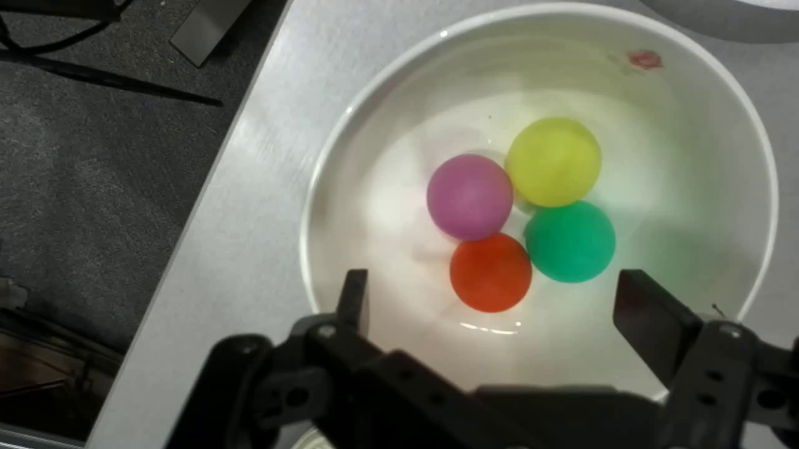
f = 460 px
(1) Is the green ball at [570, 236] small enough across to fit a 6.3 cm opening? (Y/N)
Solution: Y
(2) What's the grasp width for the pink ball at [470, 189]? (in cm) Leave out the unit.
Solution: 4.0
(3) Measure the straight-line distance from the green ball at [570, 236] to the yellow ball at [553, 161]. (in cm) Leave out the unit.
Solution: 3.8
(4) What is the true 3D distance from the white bowl at [528, 63] to the pink ball at [470, 189]? (in cm) Leave out the unit.
Solution: 5.8
